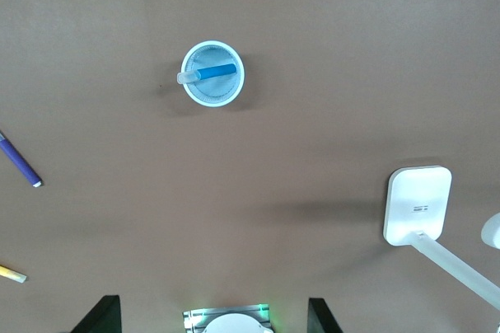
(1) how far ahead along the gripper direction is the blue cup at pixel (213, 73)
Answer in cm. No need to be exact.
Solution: About 35 centimeters
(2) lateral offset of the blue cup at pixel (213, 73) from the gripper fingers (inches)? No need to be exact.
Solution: 1 inch to the left
